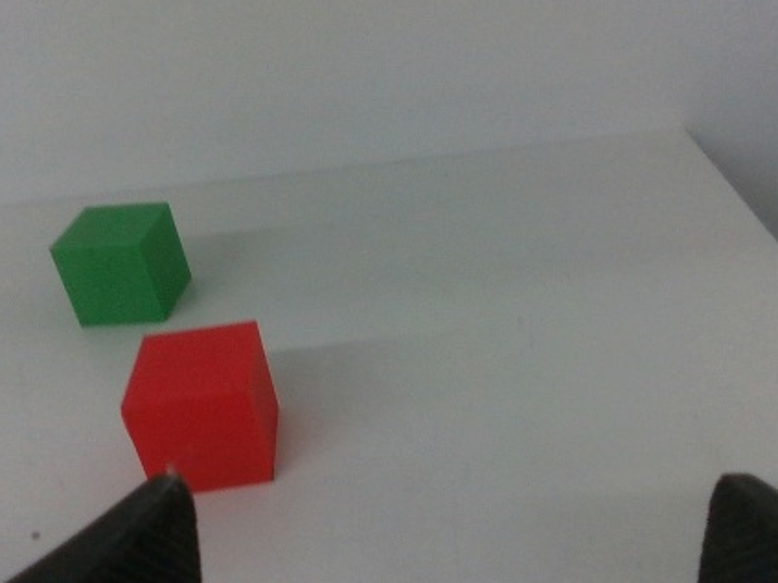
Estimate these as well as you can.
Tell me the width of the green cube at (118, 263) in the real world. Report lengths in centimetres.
about 7.2 cm
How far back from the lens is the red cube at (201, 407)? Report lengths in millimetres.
about 320 mm
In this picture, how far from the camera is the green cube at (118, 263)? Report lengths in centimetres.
about 44.8 cm
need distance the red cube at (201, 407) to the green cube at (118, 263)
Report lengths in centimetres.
about 16.1 cm
